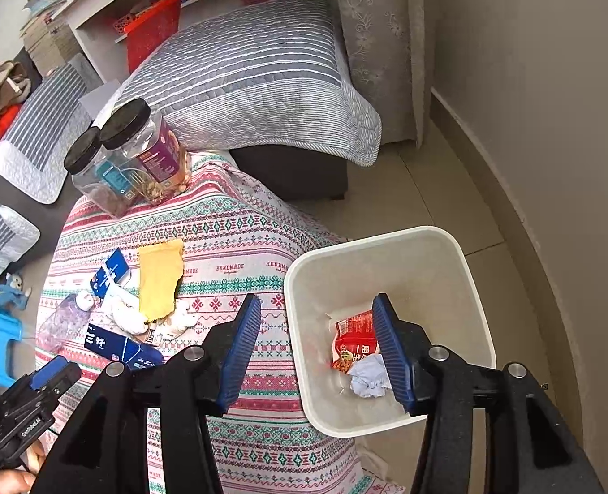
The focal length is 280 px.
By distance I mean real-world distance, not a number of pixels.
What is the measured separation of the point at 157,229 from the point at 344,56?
49.8 centimetres

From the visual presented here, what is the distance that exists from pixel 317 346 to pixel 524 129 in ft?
1.810

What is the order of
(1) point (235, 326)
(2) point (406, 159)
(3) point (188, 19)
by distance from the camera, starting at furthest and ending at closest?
(3) point (188, 19), (2) point (406, 159), (1) point (235, 326)

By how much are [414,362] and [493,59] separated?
24.79 inches

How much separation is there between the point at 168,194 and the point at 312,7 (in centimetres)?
55.0

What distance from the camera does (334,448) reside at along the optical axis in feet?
0.955

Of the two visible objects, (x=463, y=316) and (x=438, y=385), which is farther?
(x=463, y=316)

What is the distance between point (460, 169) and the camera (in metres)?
0.651

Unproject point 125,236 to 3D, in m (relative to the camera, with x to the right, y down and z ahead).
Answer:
(-0.322, -0.015, 0.421)

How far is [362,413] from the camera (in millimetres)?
299

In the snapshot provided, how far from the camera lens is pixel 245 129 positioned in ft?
1.394

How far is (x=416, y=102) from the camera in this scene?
1.732 feet

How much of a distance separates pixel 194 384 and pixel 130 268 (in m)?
0.418

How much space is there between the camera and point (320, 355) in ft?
1.166

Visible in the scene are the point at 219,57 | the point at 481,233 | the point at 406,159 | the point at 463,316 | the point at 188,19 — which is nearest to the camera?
the point at 463,316

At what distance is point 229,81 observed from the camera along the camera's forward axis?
14.73 inches

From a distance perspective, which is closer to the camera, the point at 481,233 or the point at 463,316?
the point at 463,316

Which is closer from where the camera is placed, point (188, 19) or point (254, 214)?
point (254, 214)

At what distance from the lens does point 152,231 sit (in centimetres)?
39.8

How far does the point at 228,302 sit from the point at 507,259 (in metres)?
0.608

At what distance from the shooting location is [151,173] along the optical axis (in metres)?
0.375

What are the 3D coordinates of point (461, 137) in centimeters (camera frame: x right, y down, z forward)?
(42.3, -29.3, 61.4)

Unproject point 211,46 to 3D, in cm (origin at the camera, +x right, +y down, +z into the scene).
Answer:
(-20.1, -41.2, 44.0)
